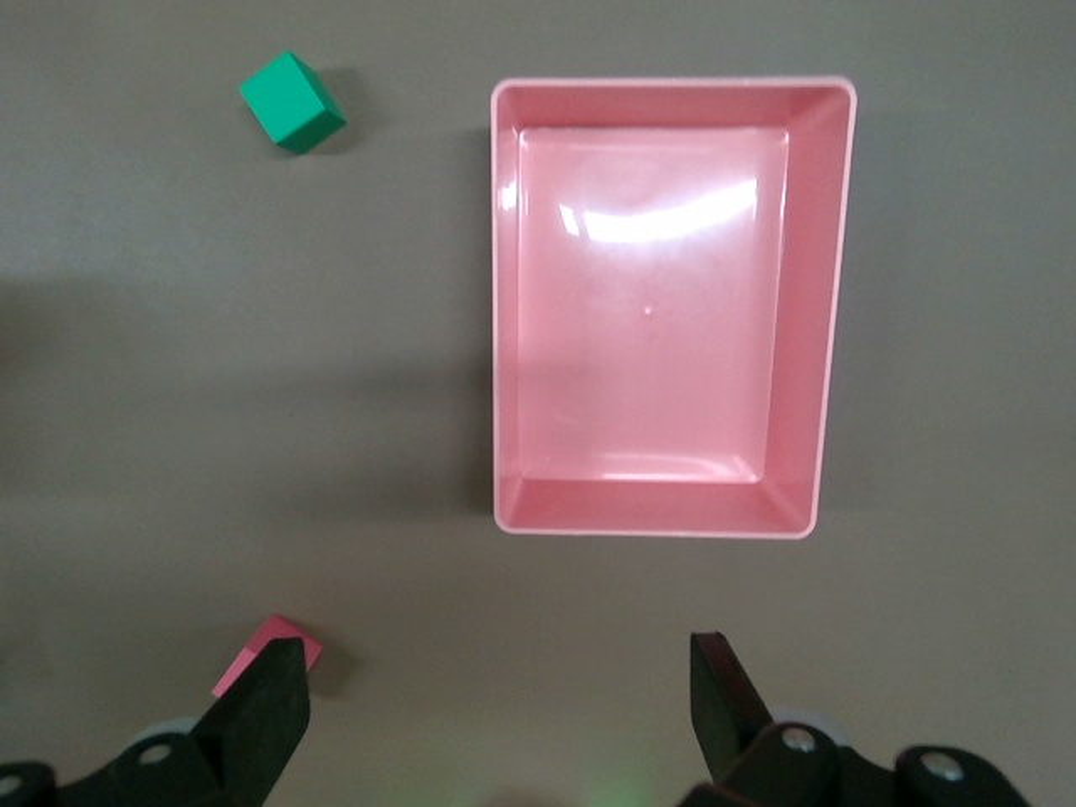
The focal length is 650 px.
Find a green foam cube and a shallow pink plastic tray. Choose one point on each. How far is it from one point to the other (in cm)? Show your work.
Green foam cube: pixel (286, 93), depth ≈ 48.2 cm
Shallow pink plastic tray: pixel (669, 210), depth ≈ 53.6 cm
Gap across the image ≈ 30.5 cm
Depth gap = 53.6 - 48.2 = 5.4 cm
Distance = √(gap across the image² + depth gap²) = √(30.5² + 5.4²) = 31.0 cm
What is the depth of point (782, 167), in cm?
52.4
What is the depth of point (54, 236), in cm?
56.4
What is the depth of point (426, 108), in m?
0.528
